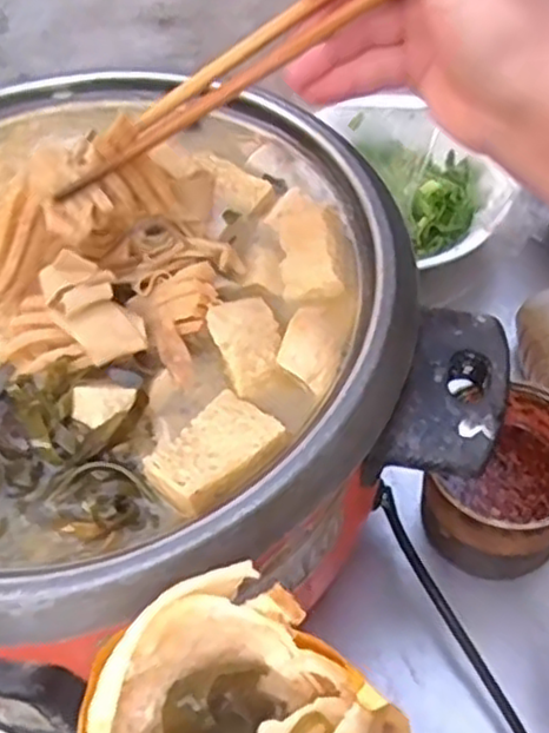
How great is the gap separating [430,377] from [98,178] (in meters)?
0.18

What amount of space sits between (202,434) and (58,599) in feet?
0.28

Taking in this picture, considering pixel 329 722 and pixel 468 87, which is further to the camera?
pixel 468 87

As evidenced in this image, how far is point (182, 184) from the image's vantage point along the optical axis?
0.38 metres

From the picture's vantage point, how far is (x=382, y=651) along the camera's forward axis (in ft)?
1.71

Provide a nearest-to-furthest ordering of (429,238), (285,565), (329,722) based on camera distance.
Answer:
(329,722), (285,565), (429,238)

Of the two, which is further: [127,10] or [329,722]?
[127,10]

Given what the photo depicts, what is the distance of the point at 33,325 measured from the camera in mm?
372

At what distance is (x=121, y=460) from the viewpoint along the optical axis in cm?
34.8

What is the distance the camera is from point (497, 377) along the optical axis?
395mm

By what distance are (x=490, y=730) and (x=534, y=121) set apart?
1.263ft

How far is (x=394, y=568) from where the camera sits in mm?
567

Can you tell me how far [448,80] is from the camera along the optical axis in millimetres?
289

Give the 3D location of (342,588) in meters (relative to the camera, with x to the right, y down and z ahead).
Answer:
(0.046, 0.151, 0.550)

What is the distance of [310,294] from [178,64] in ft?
6.56

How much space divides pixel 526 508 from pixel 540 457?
0.115 ft

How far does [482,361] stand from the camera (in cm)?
39.7

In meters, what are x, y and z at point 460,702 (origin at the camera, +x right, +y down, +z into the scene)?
(0.117, 0.212, 0.508)

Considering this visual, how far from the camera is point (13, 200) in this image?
0.36 metres

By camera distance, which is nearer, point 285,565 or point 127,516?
point 127,516

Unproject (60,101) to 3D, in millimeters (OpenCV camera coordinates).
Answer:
(-126, -156, 477)

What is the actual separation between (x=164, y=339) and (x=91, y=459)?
64mm

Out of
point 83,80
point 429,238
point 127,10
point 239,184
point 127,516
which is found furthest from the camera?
point 127,10
